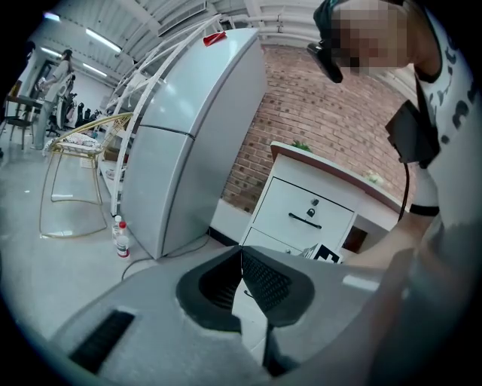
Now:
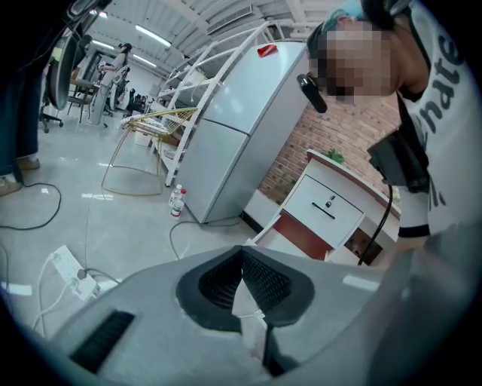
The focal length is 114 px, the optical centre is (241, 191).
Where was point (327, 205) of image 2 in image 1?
[310, 213]
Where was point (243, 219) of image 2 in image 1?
[211, 235]
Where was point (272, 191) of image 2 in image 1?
[237, 199]
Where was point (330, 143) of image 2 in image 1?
[292, 135]
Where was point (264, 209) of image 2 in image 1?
[233, 221]
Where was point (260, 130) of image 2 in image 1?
[207, 130]
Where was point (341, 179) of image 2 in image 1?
[321, 174]
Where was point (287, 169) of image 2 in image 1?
[250, 170]
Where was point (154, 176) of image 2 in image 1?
[98, 206]
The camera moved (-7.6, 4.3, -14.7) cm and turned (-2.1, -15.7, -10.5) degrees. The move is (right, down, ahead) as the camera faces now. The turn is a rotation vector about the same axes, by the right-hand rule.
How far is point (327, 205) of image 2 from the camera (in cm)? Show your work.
Match in image 1: (310, 213)
Lens distortion: too large to triangulate
Depth ~ 39.0 cm
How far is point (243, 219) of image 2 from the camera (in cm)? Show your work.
Match in image 1: (211, 235)
Lens distortion: small
Without the rotation = (211, 235) rotated by (2.1, 15.7, 10.5) degrees = (236, 226)
Parallax in x = 236 - 243 = -7 px, too small to triangulate
Depth ~ 118.1 cm
